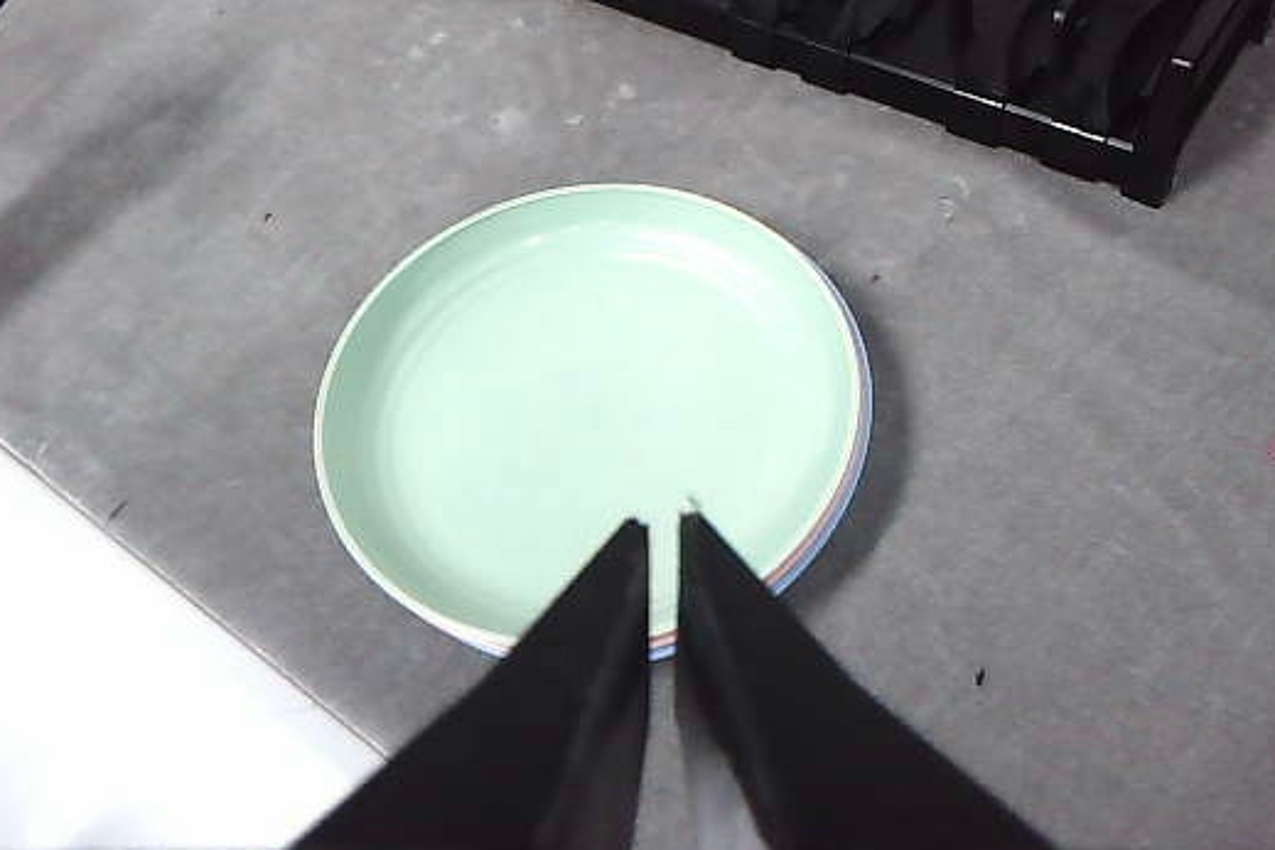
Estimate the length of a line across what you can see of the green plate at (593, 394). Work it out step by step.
True size: about 21.0 cm
Opposite edges: (315, 416), (870, 424)
Apparent size = sqrt((870 - 315)^2 + (424 - 416)^2) = 555 px
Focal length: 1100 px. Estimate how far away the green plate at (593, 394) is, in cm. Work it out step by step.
Depth = focal length * true size / apparent size = 1100 * 21.0 / 555 = 41.6 cm
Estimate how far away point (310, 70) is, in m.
0.613
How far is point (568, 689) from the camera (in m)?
0.085
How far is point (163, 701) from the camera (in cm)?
41.2
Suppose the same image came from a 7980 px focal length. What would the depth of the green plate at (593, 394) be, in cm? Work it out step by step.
Depth = focal length * true size / apparent size = 7980 * 21.0 / 555 = 301.9 cm
